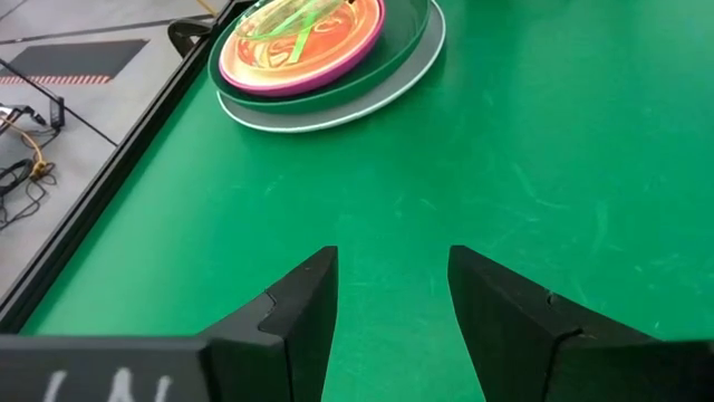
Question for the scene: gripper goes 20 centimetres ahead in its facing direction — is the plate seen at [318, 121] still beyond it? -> yes
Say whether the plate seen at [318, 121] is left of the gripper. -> yes
